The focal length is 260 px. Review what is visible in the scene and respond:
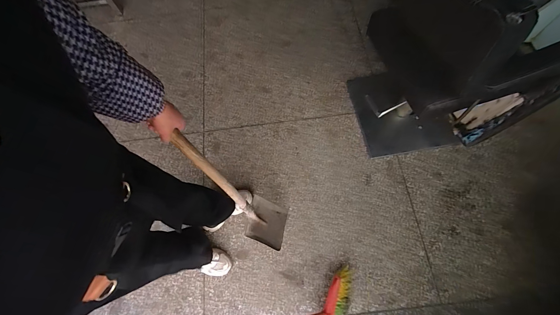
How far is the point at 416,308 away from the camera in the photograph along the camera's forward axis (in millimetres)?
1027

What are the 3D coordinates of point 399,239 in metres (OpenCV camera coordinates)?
(0.514, 0.354, 1.120)

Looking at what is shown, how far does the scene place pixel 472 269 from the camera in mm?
1067

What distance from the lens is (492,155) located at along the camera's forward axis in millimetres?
1258

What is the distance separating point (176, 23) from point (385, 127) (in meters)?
1.42

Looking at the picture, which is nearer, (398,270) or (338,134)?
(398,270)

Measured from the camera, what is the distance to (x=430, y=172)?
1.22 metres

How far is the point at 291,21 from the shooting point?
5.146 feet

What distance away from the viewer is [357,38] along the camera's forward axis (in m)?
1.50

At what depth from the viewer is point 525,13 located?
425 millimetres

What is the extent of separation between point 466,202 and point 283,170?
83.7 centimetres

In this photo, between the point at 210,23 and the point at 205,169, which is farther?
the point at 210,23

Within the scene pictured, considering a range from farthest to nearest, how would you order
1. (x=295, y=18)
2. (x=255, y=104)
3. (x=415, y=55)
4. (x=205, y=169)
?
(x=295, y=18), (x=255, y=104), (x=415, y=55), (x=205, y=169)

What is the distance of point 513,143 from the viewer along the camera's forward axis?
128.9 centimetres

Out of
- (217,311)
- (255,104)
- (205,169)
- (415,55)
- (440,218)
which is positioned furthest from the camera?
(255,104)

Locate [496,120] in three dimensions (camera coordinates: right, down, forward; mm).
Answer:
(860, -147, 1032)

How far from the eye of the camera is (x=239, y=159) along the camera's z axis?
1.28 meters

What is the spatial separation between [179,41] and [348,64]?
3.359 feet

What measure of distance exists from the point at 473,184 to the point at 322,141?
0.72m

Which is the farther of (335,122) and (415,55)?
(335,122)

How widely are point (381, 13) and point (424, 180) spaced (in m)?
0.74

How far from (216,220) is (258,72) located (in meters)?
0.84

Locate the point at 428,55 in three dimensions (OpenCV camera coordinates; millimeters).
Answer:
(490, -337, 861)
